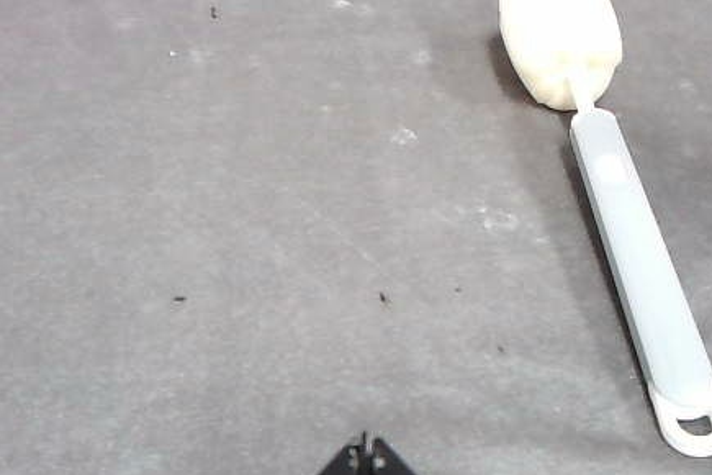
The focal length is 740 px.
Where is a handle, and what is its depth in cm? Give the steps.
Position in the image: (671, 352)
Edges: (619, 292), (675, 273)
Size in pixels = √((675 − 619)² + (292 − 273)²) = 59 px
Real size ≈ 2.0 cm
Distance = focal length × real size ÷ size in pixels = 740 × 2.0 ÷ 59 = 25.1 cm
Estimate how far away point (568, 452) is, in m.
0.221
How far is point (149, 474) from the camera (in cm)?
21.3
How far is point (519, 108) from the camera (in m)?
0.367
